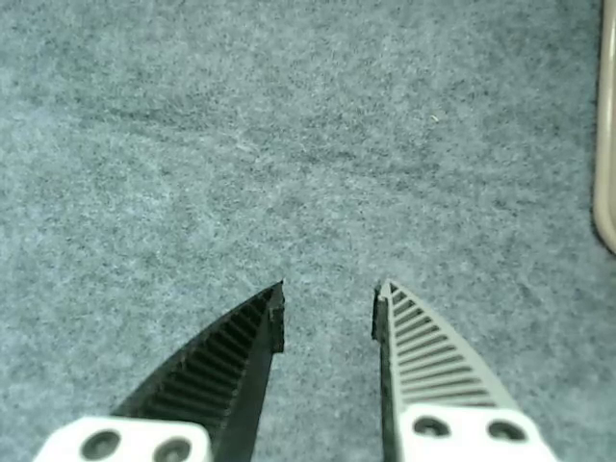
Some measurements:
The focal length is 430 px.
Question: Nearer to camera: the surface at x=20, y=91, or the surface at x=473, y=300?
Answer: The surface at x=473, y=300 is nearer.

